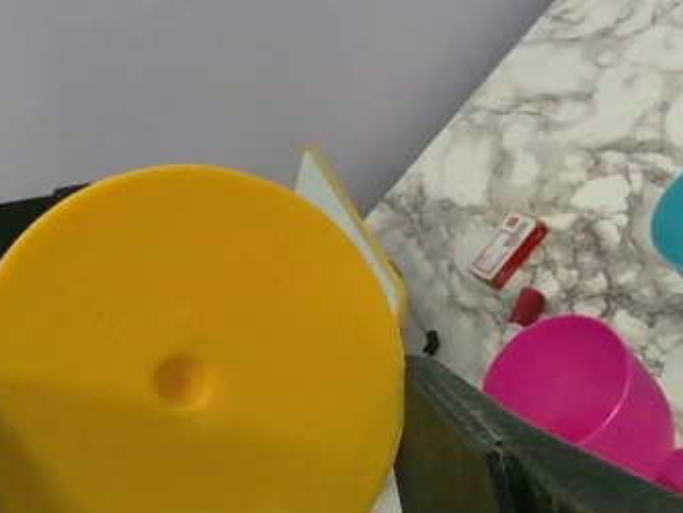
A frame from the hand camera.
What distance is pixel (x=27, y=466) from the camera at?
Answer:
12 centimetres
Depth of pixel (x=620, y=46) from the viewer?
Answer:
83 centimetres
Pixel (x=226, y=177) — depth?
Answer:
13 centimetres
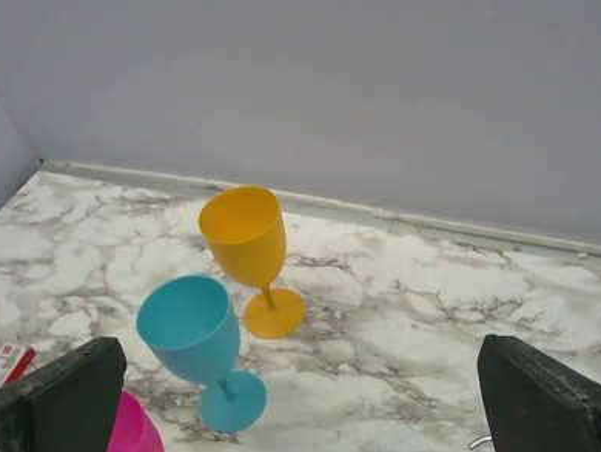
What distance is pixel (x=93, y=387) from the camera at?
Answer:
13 centimetres
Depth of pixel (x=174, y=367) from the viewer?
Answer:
53 centimetres
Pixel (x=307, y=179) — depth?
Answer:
85 centimetres
